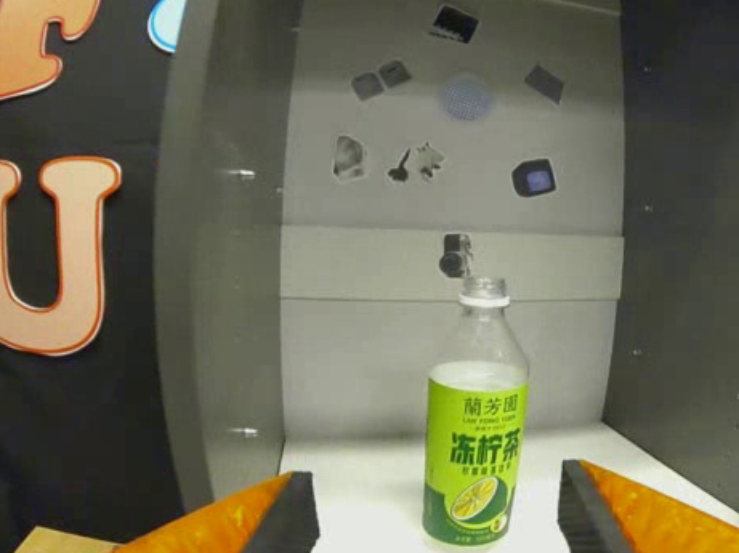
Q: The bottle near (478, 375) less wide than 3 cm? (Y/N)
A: Y
